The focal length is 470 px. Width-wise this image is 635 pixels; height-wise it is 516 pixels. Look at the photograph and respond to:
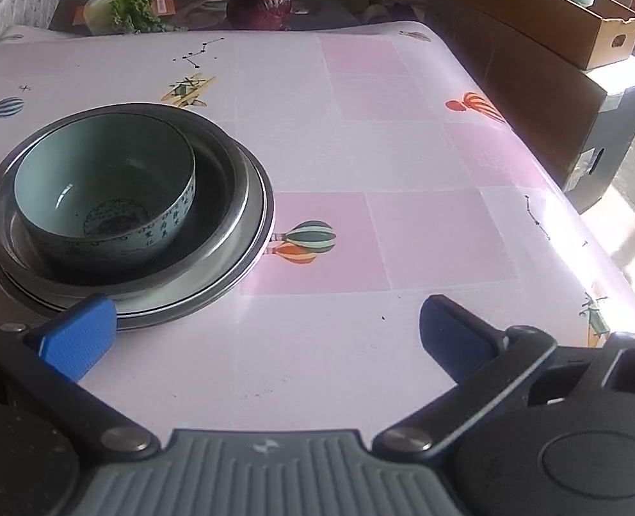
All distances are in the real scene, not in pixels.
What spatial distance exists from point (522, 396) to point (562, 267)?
12.11 inches

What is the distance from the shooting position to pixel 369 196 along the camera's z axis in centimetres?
37.5

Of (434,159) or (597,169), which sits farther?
(597,169)

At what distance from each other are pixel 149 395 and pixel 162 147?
0.156 m

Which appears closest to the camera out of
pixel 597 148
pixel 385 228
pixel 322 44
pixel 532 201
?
pixel 385 228

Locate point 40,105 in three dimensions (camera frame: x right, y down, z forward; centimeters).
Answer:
(-28.5, -15.1, 41.5)

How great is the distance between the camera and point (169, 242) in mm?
261

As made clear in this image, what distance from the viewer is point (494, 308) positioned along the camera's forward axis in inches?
12.26

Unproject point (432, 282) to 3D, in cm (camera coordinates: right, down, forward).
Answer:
(7.9, 1.8, 32.3)

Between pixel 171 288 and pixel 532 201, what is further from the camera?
pixel 532 201

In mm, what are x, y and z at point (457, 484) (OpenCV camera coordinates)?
(18, 29, 53)

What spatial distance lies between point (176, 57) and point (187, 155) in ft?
0.958

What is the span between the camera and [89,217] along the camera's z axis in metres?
0.294

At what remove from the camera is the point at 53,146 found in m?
0.275

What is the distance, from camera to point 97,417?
6.2 cm

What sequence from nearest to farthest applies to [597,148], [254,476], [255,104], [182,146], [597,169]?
[254,476] → [182,146] → [255,104] → [597,148] → [597,169]

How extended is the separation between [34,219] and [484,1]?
105.6 cm

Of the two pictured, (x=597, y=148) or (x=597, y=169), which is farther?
(x=597, y=169)

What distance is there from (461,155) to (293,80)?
0.196 metres

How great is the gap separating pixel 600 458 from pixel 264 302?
0.257 metres

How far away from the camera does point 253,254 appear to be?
0.901 ft

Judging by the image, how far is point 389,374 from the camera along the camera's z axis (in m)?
0.274

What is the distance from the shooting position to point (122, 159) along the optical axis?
30.1cm
